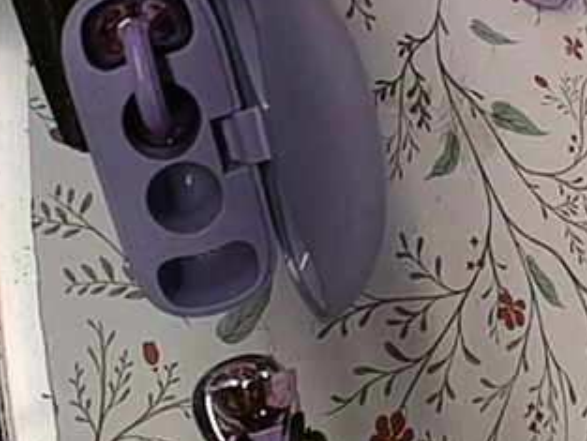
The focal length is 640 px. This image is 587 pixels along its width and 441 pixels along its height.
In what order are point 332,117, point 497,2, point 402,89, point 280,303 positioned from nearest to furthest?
point 332,117 → point 280,303 → point 402,89 → point 497,2

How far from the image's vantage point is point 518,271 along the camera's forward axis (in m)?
0.27

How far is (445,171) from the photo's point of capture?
26.7 cm

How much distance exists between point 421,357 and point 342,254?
162 mm

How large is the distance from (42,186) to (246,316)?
0.291 feet

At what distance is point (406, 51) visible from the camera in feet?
0.91

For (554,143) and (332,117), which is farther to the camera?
(554,143)

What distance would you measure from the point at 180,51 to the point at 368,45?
0.19m

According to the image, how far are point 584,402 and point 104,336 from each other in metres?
0.20

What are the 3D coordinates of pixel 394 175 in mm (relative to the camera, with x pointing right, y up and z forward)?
(42, 18, 261)

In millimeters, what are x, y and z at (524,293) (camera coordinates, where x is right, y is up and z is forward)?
(99, -33, 263)

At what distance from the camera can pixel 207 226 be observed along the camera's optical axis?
110mm

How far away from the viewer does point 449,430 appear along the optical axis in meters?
0.24

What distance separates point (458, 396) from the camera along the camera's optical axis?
0.802 ft

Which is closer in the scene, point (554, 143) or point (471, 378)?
point (471, 378)

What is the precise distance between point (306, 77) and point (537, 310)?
21.3 centimetres

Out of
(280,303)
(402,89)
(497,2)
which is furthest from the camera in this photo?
(497,2)

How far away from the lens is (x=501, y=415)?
0.25 metres

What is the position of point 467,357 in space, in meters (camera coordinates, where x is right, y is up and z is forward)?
(0.070, -0.056, 0.250)

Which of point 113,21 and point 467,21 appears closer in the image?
point 113,21

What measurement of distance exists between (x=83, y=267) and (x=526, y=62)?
0.22 meters

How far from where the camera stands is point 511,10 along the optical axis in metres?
0.30

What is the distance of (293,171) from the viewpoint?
0.297ft
